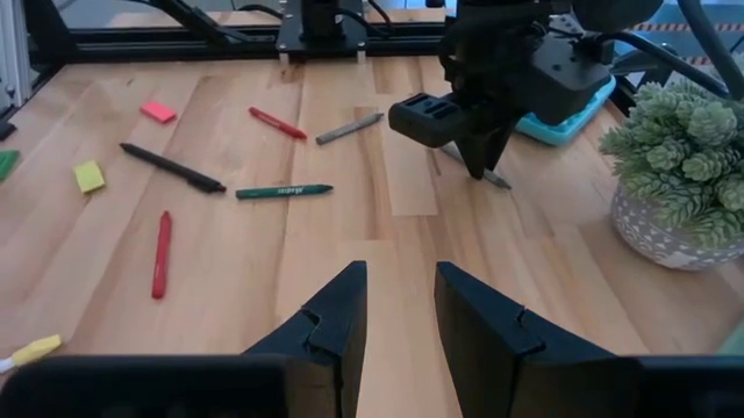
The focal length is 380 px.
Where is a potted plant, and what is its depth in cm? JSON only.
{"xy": [675, 145], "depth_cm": 24.0}
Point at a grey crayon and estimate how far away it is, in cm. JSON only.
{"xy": [370, 120], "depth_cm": 42.8}
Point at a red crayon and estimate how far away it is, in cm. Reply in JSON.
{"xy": [259, 114], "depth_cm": 43.4}
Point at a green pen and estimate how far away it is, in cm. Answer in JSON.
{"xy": [308, 189], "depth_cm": 34.9}
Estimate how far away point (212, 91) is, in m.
0.474
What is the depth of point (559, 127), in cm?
38.6
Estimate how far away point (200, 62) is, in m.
0.527
